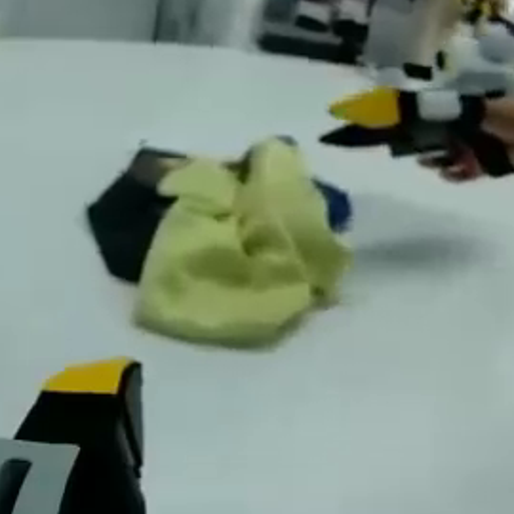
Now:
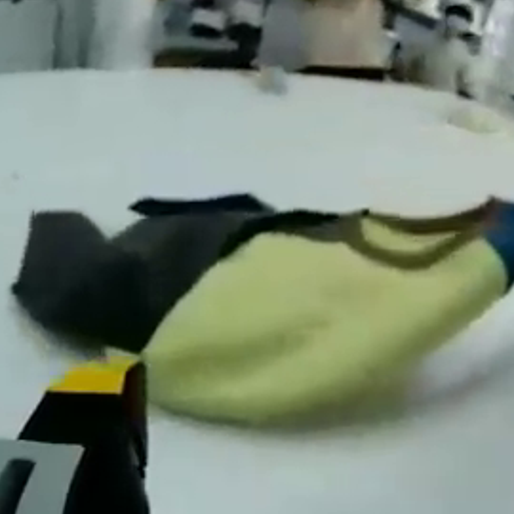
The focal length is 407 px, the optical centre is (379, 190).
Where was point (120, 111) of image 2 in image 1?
[246, 92]
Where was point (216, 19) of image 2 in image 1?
[321, 13]
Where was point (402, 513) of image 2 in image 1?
out of view
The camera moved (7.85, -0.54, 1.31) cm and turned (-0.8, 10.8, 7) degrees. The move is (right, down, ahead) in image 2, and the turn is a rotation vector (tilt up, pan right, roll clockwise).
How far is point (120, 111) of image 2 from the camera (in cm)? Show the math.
Same point in image 1: (246, 92)
Lens distortion: too large to triangulate
Estimated depth ~ 60.0 cm
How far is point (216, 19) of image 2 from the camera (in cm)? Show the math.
Same point in image 1: (321, 13)
Lens distortion: too large to triangulate
Estimated depth ~ 228.8 cm
